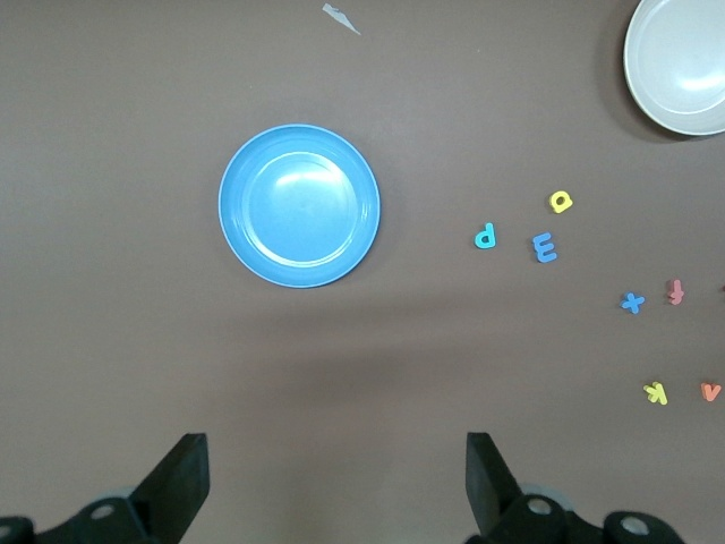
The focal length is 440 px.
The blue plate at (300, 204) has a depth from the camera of 0.555 m.
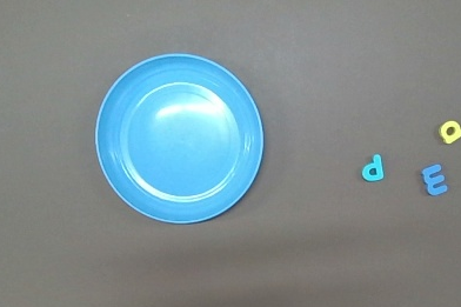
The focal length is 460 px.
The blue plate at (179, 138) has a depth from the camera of 0.556 m.
